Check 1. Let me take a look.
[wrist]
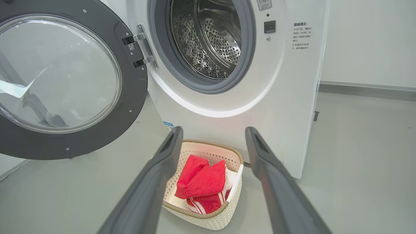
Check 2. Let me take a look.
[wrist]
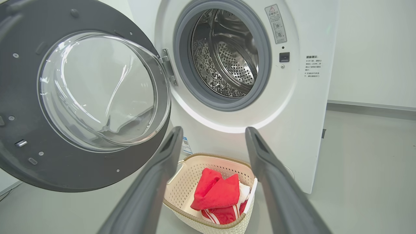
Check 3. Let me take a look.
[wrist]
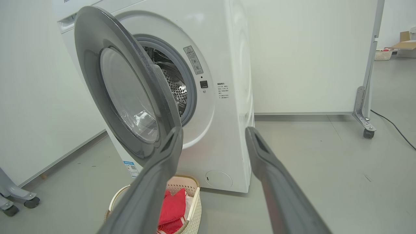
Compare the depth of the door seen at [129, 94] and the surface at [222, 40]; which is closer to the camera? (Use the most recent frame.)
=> surface at [222, 40]
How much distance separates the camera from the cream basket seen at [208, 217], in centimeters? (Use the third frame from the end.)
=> 37.7
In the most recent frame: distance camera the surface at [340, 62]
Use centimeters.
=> 77.3
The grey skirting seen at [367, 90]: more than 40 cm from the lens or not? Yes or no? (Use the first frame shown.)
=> yes
